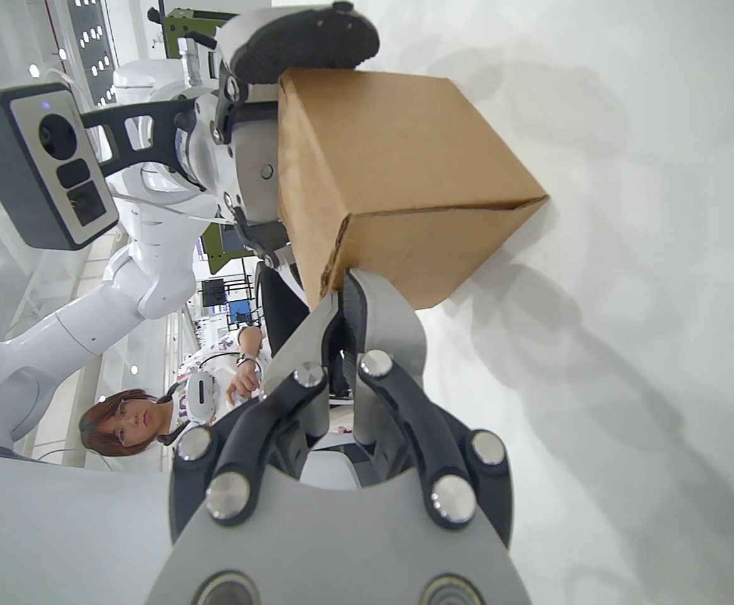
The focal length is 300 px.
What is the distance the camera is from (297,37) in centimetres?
8.7

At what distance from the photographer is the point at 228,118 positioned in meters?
0.124

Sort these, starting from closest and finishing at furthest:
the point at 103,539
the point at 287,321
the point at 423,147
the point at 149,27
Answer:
the point at 423,147 → the point at 103,539 → the point at 287,321 → the point at 149,27

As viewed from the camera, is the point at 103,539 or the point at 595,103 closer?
the point at 595,103

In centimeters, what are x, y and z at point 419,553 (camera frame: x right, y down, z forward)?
(0.9, 4.3, 5.1)

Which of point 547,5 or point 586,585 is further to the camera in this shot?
point 586,585

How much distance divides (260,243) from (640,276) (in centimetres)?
16.5

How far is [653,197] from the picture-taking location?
0.253 feet

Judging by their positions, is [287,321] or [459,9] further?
[287,321]

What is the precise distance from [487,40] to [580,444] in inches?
6.45

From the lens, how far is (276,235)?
16.8cm

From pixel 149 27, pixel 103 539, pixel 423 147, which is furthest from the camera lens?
pixel 149 27

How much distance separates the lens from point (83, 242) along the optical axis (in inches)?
4.76

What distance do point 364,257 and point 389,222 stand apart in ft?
0.063

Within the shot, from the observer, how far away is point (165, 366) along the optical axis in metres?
4.989

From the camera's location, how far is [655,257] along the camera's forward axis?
8.0cm

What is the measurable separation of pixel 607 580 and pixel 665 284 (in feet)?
0.392

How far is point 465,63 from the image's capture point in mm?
123

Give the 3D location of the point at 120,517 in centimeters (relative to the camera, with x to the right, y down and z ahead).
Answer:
(-29.0, 25.5, 32.7)

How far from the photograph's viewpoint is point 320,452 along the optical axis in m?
0.519

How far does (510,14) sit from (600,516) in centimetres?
19.2

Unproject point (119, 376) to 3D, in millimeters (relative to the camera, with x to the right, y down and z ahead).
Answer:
(-3892, 1169, 4455)

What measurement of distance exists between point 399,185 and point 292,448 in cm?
8.3
